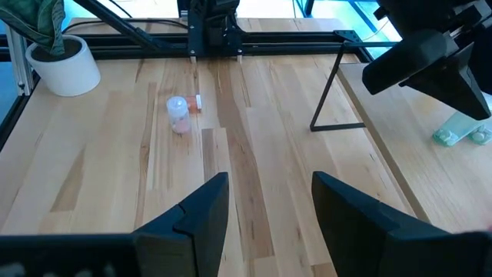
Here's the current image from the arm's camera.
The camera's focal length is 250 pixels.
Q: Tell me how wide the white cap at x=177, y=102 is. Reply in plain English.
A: About 1.2 inches.
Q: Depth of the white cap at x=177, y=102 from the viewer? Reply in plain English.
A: 16.2 inches from the camera.
